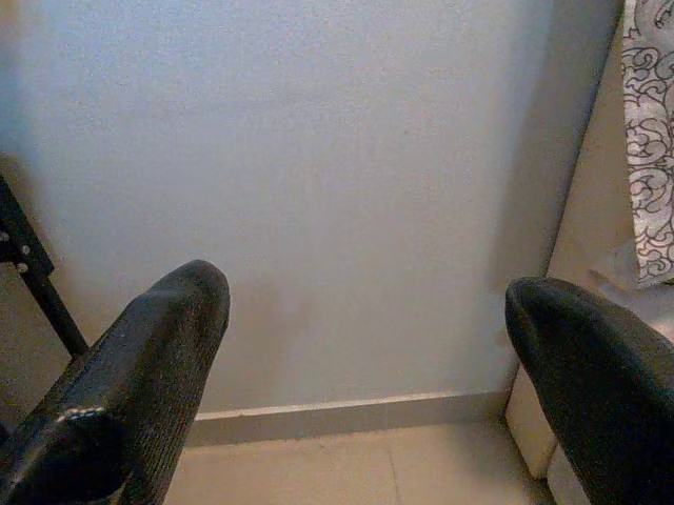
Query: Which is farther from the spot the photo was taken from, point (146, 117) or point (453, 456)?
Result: Point (453, 456).
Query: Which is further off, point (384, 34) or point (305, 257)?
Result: Point (305, 257).
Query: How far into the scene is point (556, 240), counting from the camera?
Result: 23.1 in.
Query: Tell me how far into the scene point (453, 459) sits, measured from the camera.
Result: 32.5 in.
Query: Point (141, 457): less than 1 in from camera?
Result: No.
